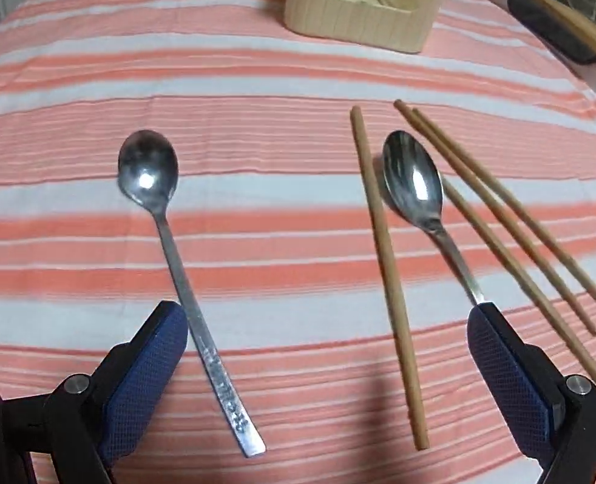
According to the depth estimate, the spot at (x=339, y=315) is 17.8 cm from the camera.
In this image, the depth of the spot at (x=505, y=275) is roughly 20.3 cm.
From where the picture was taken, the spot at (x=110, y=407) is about 6.8 cm away.
